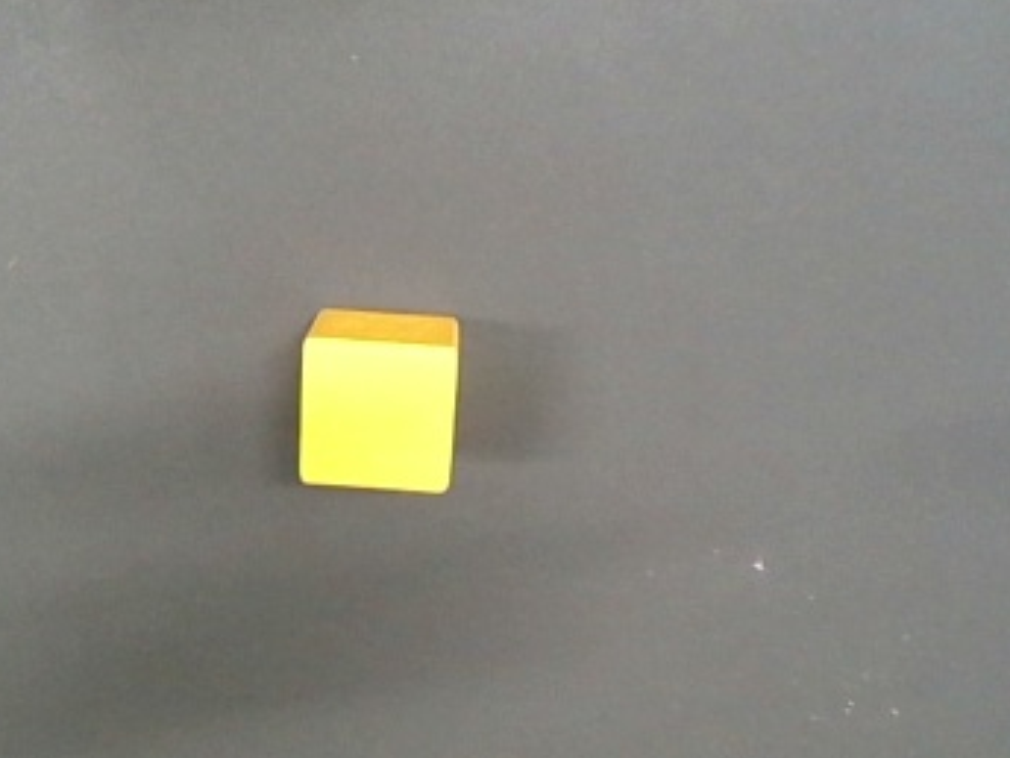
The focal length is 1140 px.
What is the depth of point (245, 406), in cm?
42.1
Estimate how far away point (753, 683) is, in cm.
45.1
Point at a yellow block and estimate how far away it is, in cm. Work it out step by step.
Position in the image: (377, 371)
Opposite edges: (373, 486), (383, 313)
Span in the image = √((383 − 373)² + (486 − 313)²) = 173 px
Physical span ≈ 6.0 cm
Depth = focal length × physical span ÷ span in the image = 1140 × 6.0 ÷ 173 = 39.5 cm
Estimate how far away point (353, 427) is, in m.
0.370
